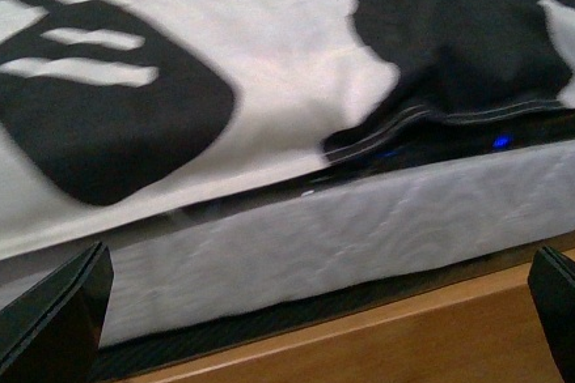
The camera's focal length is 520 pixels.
the wooden bed rail @ [350, 357] lateral position vs fingertips: 2.4 centimetres right
approach-axis distance from fingertips to the wooden bed rail @ [350, 357]: 6.9 centimetres
